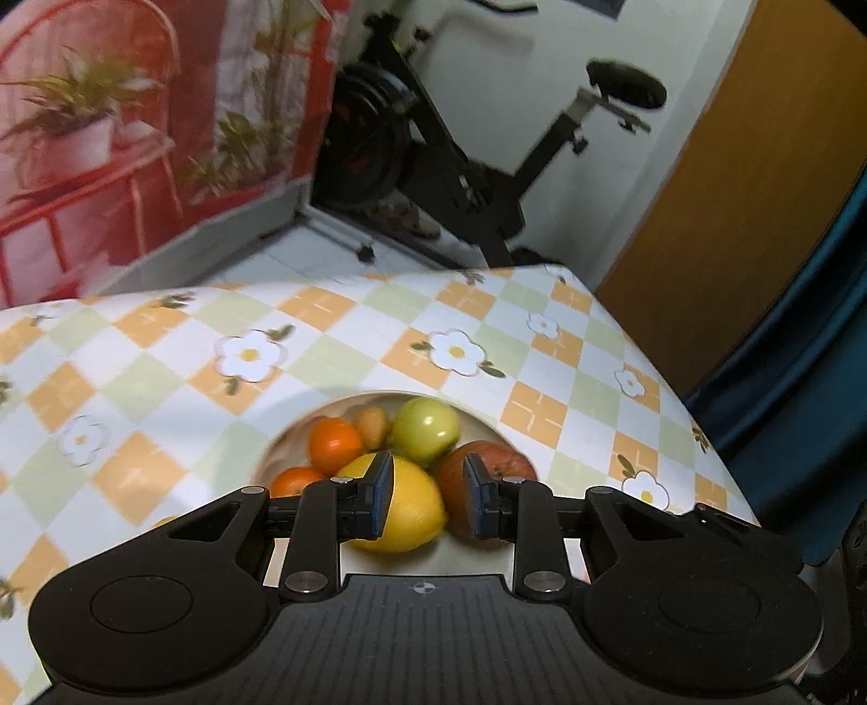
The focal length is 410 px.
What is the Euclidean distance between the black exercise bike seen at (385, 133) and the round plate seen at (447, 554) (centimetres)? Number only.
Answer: 112.9
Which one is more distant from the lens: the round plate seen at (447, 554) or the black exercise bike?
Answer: black exercise bike
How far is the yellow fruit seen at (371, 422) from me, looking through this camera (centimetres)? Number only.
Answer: 26.2
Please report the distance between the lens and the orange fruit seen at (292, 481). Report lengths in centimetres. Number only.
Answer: 21.6
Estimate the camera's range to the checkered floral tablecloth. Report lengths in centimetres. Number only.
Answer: 23.7
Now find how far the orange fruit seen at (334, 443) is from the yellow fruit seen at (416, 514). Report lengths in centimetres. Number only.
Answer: 6.7
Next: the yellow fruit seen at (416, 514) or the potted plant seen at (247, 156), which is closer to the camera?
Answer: yellow fruit
